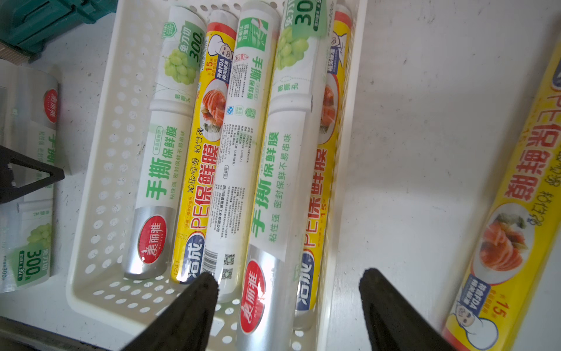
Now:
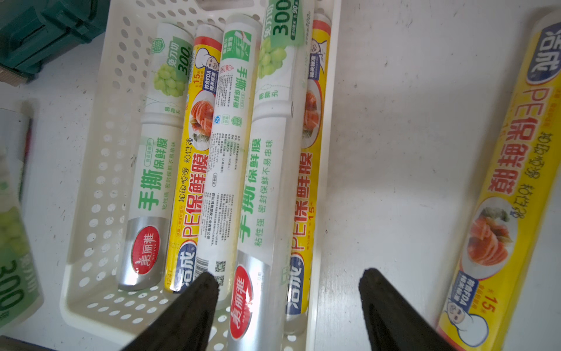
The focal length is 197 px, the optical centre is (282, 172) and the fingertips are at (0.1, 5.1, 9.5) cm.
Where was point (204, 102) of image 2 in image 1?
[216, 91]
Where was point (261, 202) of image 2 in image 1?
[277, 198]
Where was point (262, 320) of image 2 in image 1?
[273, 316]
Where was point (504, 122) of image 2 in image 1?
[524, 127]
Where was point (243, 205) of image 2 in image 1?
[257, 200]
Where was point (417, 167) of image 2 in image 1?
[431, 168]
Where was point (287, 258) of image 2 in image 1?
[300, 255]
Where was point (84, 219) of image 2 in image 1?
[91, 205]
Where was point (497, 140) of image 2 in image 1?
[516, 146]
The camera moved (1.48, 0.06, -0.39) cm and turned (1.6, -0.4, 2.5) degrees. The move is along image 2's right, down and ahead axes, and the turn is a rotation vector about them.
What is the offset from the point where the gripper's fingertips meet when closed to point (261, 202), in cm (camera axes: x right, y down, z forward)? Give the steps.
Same point in image 1: (277, 198)
Lens distortion: small
With the camera's turn undone = (277, 198) rotated by (-1.6, 0.4, -2.5) degrees = (280, 204)
Shift in x = 280 - 261 = 19 px
Pixels from centre = 280 - 282 = -2 px
Depth = (focal length · move right - pixels from centre · move ahead) / shift = (197 · 1.48 - (-2) · (-0.39)) / 19 = (291.56 - 0.78) / 19 = 290.78 / 19 = 15.3 cm
Right of the camera = (x - centre x) · depth / focal length = (261 - 282) · 15.3 / 197 = -1.6 cm
Down from the camera = (y - centre y) · depth / focal length = (202 - 172) · 15.3 / 197 = 2.3 cm
From the fingertips = (right, down, depth) - fingertips = (-1.6, 2.3, 15.3) - (0.1, 5.1, 9.5) = (-1.7, -2.8, 5.8) cm
Between the fingers? no
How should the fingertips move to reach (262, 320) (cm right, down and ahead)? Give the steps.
Same point in image 1: (273, 316)
Lens distortion: small
With the camera's turn undone = (273, 316) rotated by (-1.6, 0.4, -2.5) degrees = (281, 325)
Shift in x = 281 - 262 = 19 px
Pixels from centre = 281 - 282 = -1 px
Depth = (focal length · move right - pixels from centre · move ahead) / shift = (197 · 1.48 - (-1) · (-0.39)) / 19 = (291.56 - 0.39) / 19 = 291.17 / 19 = 15.3 cm
Right of the camera ≈ -1.5 cm
Down from the camera ≈ 10.7 cm
From the fingertips = (right, down, depth) - fingertips = (-1.5, 10.7, 15.3) - (0.1, 5.1, 9.5) = (-1.6, 5.6, 5.8) cm
Between the fingers? no
